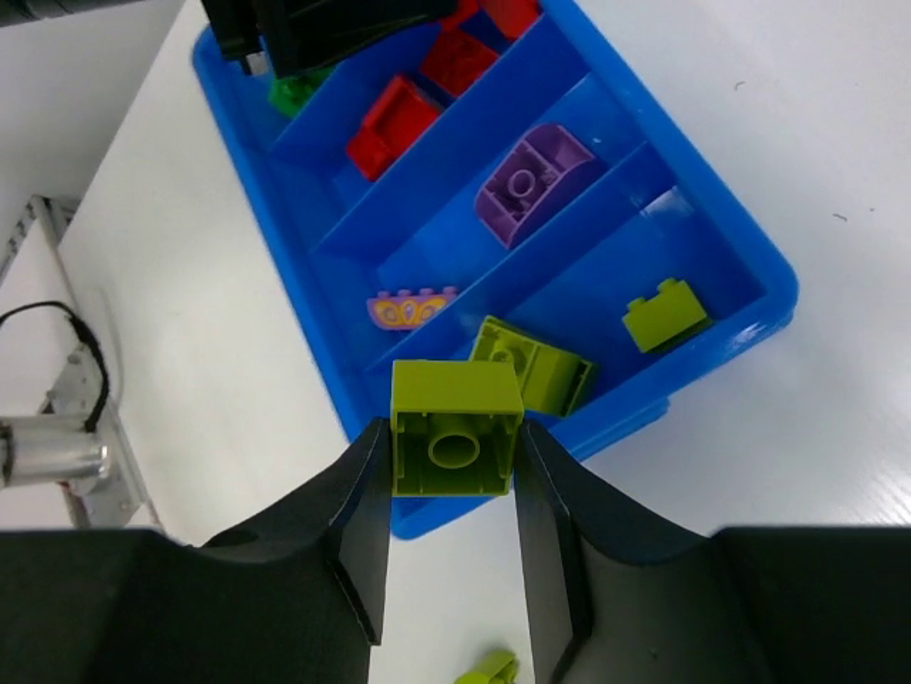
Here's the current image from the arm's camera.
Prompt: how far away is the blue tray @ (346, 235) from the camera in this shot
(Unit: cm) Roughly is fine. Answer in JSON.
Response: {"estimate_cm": 33}

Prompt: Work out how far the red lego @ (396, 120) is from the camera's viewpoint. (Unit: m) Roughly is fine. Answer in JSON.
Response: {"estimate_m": 0.30}

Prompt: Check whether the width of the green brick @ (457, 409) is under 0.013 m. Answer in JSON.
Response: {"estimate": false}

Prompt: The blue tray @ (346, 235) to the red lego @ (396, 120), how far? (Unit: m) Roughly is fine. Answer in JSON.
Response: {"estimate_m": 0.07}

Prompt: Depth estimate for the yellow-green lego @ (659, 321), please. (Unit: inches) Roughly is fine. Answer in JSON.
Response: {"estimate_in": 10}

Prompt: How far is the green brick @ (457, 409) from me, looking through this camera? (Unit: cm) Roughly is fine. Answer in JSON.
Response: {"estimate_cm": 14}

